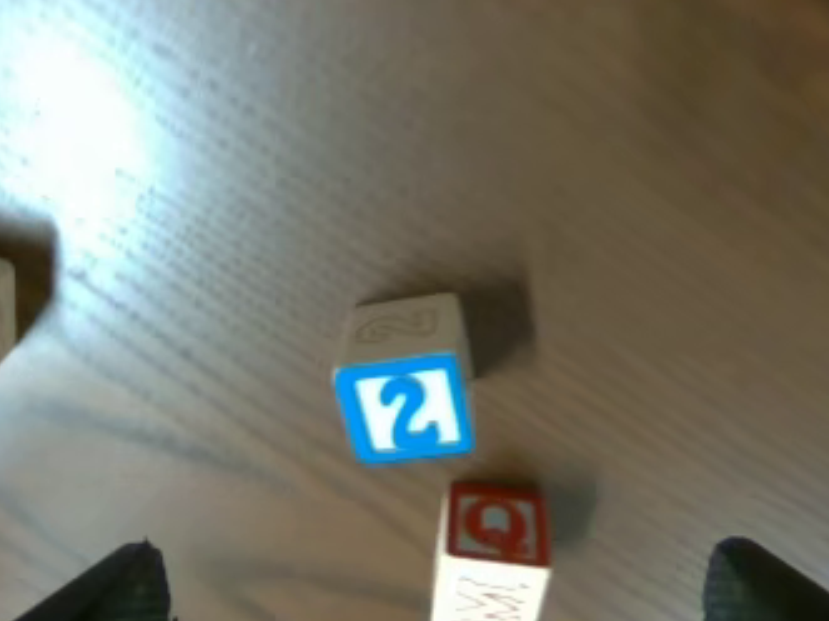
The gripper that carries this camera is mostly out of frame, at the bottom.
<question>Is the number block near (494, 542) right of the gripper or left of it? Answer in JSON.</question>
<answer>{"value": "right"}</answer>
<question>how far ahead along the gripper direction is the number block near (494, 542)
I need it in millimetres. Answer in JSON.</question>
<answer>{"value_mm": 107}</answer>
